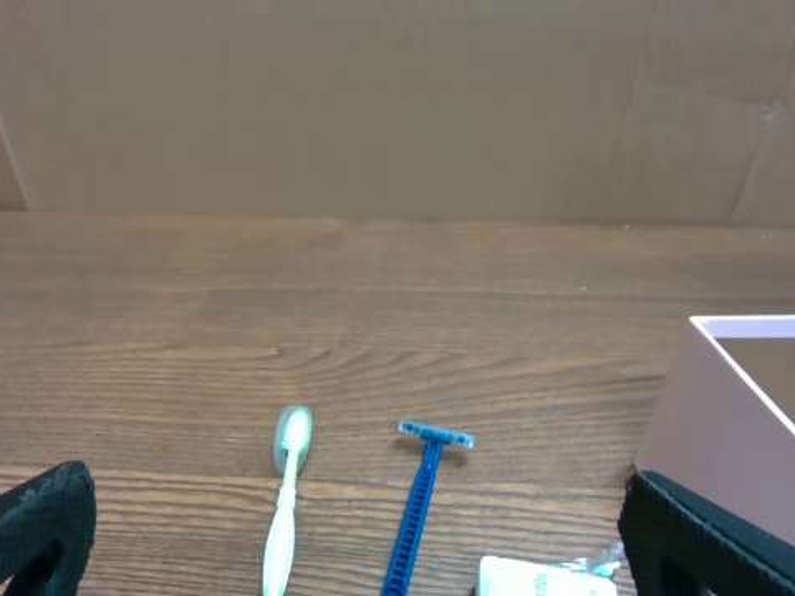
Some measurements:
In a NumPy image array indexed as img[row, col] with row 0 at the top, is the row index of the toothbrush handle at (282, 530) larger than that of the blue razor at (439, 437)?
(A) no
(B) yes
B

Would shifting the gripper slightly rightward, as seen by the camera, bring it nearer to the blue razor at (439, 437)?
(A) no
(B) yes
B

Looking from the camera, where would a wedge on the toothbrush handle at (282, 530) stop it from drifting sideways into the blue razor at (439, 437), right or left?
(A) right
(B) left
A

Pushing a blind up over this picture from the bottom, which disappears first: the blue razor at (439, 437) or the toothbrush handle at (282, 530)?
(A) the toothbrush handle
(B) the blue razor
A

